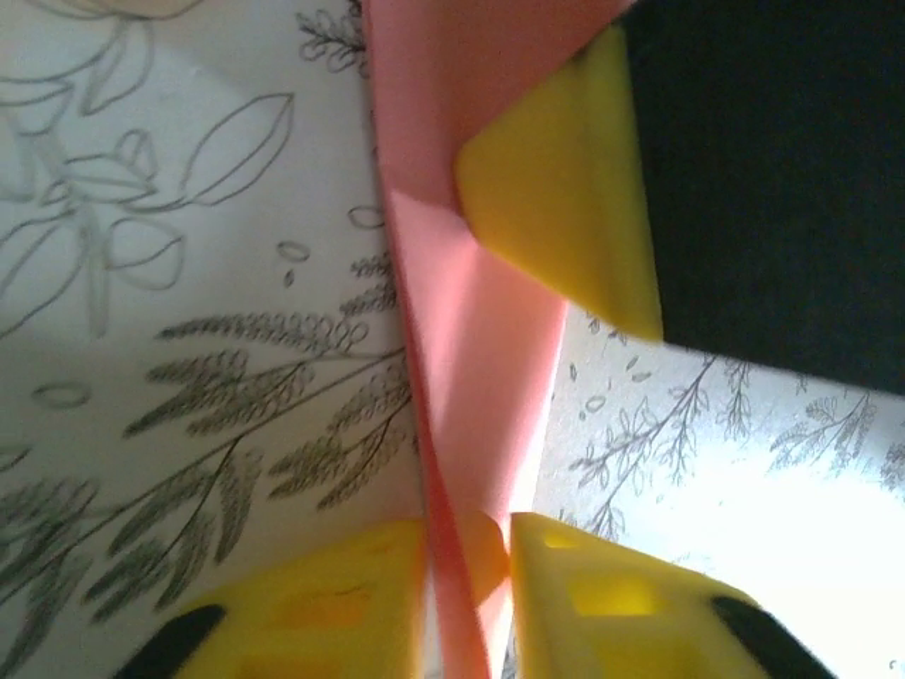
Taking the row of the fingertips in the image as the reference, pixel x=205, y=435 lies above it.
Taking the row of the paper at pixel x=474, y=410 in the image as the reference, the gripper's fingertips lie below it.
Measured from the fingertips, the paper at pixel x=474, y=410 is 0.02 m away.
